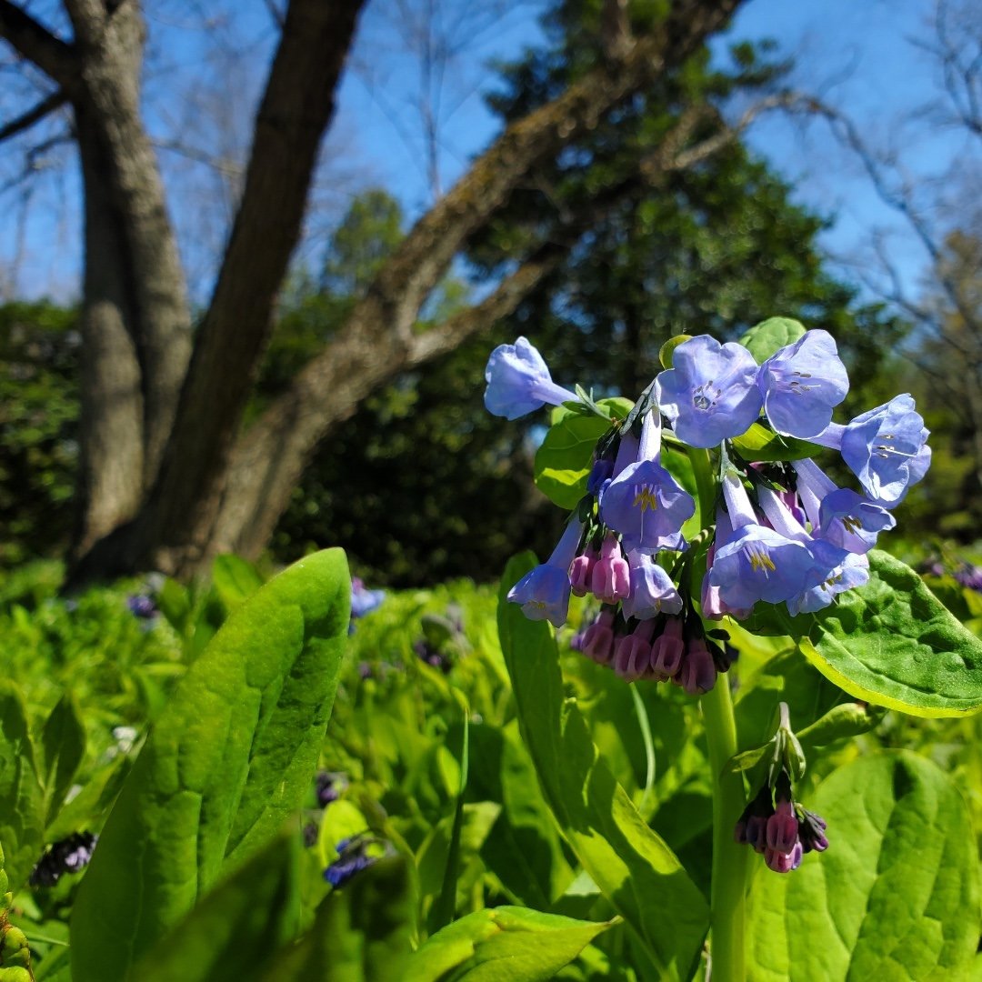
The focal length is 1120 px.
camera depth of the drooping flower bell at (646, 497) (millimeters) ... 208
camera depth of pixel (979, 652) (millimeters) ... 199
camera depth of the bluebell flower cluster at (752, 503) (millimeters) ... 221
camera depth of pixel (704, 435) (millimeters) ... 204
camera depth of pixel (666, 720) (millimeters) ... 306
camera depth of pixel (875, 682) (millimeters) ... 197
